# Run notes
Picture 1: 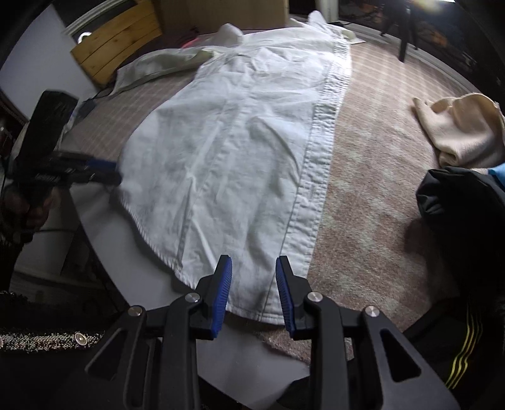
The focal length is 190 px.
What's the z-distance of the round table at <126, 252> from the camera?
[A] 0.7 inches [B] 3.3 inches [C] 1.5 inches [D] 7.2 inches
[D] 7.2 inches
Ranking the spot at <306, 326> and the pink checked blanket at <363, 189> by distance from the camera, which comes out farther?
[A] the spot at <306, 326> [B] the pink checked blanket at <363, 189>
[B] the pink checked blanket at <363, 189>
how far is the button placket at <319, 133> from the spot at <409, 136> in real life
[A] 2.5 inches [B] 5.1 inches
[B] 5.1 inches
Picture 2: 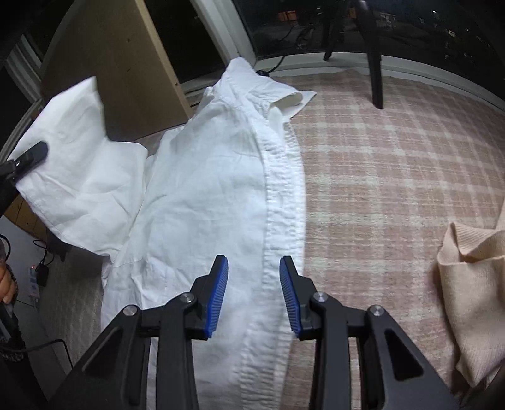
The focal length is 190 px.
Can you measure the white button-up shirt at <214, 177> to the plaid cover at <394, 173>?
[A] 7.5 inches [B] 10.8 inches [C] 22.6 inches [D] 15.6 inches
[A] 7.5 inches
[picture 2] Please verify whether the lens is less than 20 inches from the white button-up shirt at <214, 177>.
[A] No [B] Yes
[B] Yes
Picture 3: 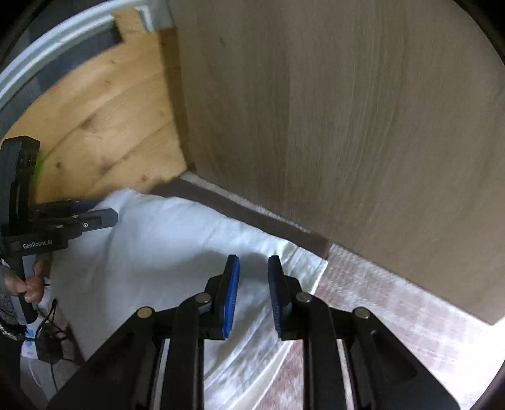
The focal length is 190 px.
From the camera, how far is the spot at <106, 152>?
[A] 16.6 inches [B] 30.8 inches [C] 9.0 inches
[C] 9.0 inches
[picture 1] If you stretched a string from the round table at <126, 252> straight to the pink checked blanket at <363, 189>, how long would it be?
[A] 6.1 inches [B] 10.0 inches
[B] 10.0 inches
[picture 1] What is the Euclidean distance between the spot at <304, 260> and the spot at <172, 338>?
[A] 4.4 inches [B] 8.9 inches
[A] 4.4 inches
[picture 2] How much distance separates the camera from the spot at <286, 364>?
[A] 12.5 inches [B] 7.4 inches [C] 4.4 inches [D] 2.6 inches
[C] 4.4 inches
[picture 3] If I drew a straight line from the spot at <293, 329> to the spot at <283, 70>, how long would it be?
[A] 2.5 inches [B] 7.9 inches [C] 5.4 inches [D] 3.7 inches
[B] 7.9 inches
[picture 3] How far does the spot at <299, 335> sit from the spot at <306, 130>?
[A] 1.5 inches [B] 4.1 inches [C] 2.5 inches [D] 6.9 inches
[D] 6.9 inches
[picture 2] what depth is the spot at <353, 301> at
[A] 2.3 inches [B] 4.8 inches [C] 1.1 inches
[B] 4.8 inches
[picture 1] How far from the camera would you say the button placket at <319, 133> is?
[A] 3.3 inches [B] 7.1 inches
[B] 7.1 inches
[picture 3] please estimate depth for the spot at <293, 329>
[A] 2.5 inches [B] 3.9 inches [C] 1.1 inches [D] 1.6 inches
[A] 2.5 inches
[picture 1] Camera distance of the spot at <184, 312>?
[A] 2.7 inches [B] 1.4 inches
[A] 2.7 inches
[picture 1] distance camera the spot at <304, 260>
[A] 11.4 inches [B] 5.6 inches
[B] 5.6 inches
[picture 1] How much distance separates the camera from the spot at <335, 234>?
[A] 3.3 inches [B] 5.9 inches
[B] 5.9 inches
